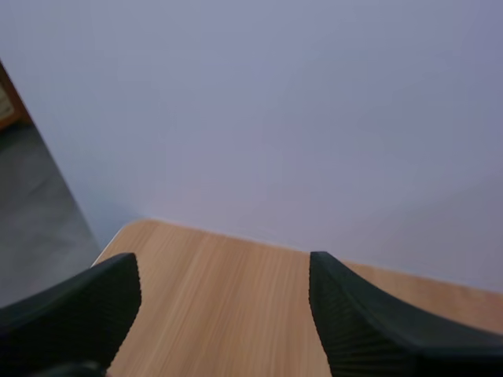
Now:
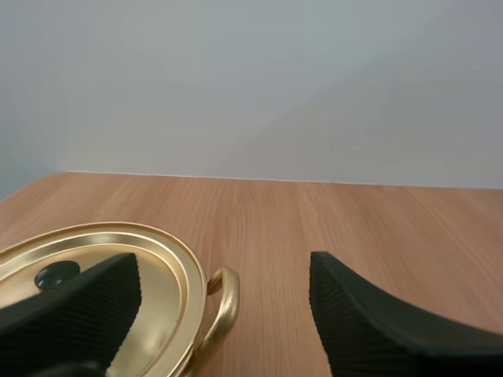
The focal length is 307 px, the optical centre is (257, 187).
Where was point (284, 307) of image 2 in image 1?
out of view
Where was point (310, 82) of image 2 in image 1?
[455, 151]
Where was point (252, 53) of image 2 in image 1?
[389, 114]
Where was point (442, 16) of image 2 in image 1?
out of view
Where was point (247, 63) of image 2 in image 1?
[379, 123]
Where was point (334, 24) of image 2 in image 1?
out of view
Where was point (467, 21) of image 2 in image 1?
out of view
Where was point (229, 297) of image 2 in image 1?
out of view
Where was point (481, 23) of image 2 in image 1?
out of view
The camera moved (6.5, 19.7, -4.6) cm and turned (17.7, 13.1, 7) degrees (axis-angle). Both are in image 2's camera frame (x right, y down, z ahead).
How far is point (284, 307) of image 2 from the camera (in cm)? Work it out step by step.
Match in image 1: out of view, so can't triangulate
Depth by eye: about 28.0 cm
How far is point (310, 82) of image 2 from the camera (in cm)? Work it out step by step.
Match in image 1: (455, 151)
Lens distortion: small
Corrected for the turn = (455, 151) rotated by (-17.7, -13.1, -7) degrees = (367, 228)
Parallax in y = 228 - 82 = 146 px
Pixels from centre = 228 - 187 = 41 px
Depth = (focal length * move down - pixels from centre * move ahead) / parallax = (307 * 19.7 - 41 * (-4.6)) / 146 = (6047.9 - (-188.6)) / 146 = 6236.5 / 146 = 42.7 cm
